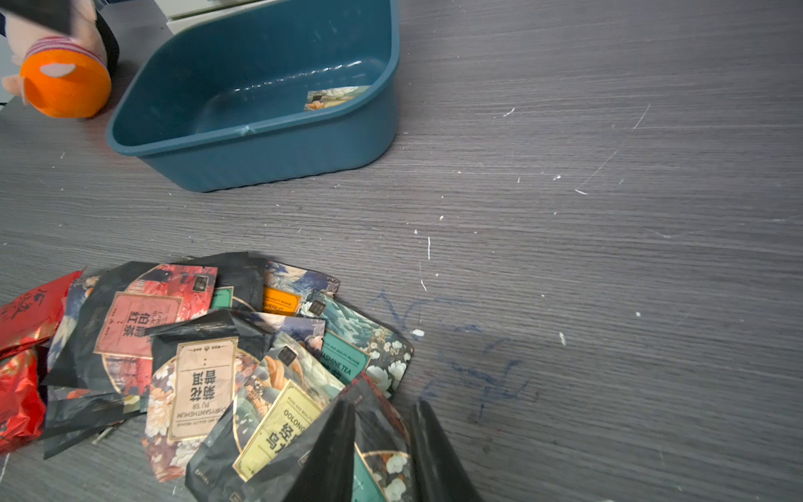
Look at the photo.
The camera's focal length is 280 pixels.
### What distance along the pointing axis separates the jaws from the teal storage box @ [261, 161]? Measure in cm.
approximately 16.6 cm

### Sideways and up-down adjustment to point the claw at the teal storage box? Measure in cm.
left: 10.4 cm / up: 4.9 cm

